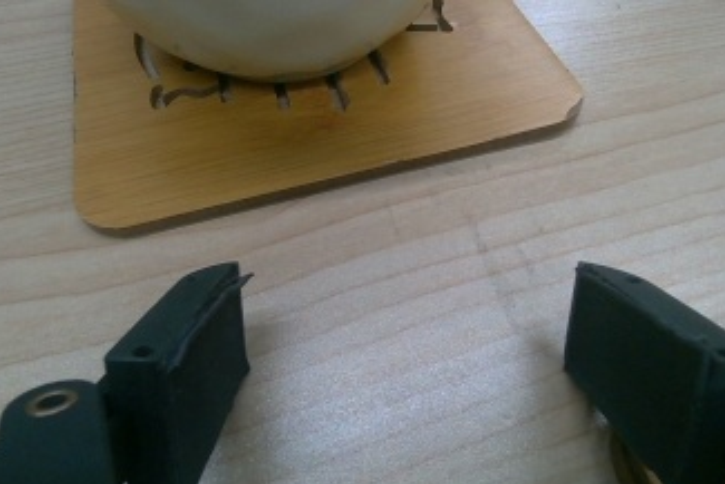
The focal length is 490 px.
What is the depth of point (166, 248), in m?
0.119
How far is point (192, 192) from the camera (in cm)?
12.4
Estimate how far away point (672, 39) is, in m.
0.156
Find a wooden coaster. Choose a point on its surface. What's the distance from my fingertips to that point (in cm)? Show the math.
Where the fingertips would meet: pixel (397, 299), depth ≈ 11.4 cm
Wooden coaster: pixel (250, 157), depth ≈ 12.9 cm
Ahead = object depth - fingertip depth = 12.9 - 11.4 = 1.5 cm
Right of the fingertips ≈ -3.8 cm
Down from the fingertips ≈ -3.7 cm
Straight-line distance = √(ahead² + right² + down²) = √(1.5² + (-3.8)² + (-3.7)²) = 5.5 cm
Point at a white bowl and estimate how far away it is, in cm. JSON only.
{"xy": [264, 34], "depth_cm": 10.6}
